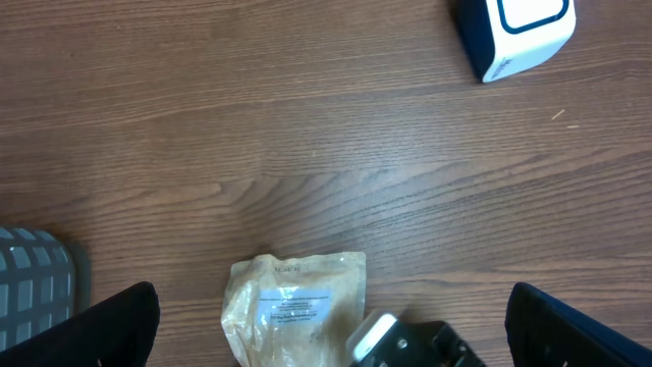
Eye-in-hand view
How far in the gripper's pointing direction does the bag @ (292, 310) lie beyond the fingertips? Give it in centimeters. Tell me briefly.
16.6 centimeters more.

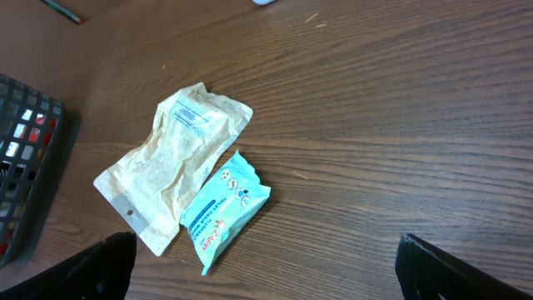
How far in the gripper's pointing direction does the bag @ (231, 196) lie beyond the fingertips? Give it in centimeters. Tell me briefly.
17.9 centimeters more.

